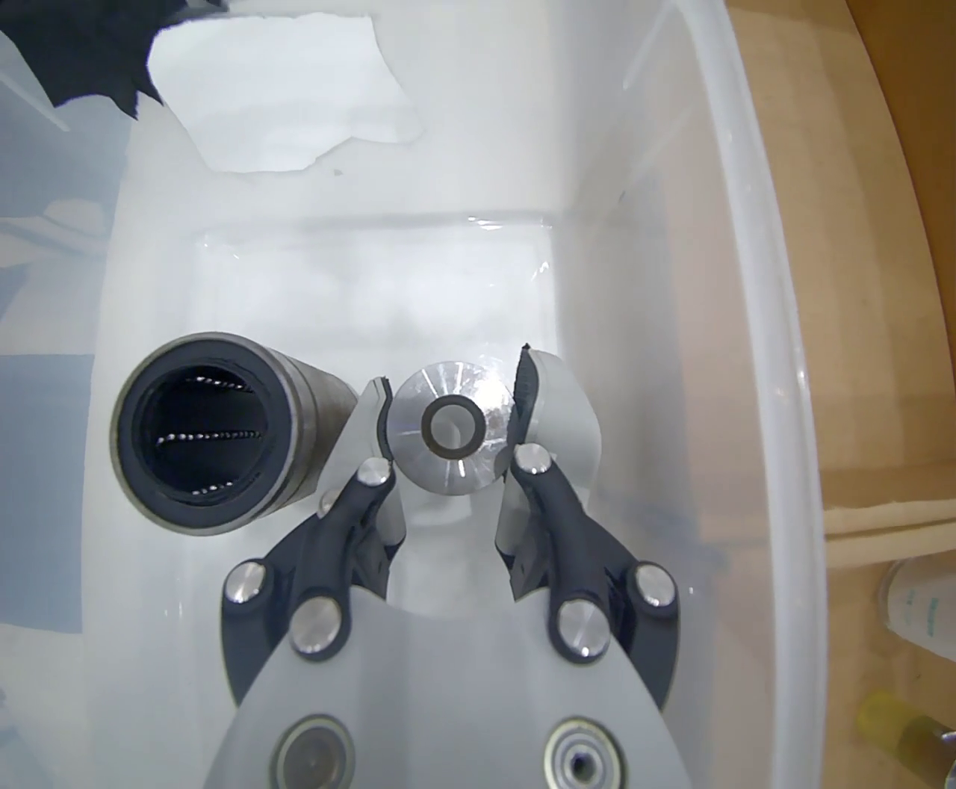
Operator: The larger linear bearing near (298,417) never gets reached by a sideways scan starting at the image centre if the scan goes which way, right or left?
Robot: right
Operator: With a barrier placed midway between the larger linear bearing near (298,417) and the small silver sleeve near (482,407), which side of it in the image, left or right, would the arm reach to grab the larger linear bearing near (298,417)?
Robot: left
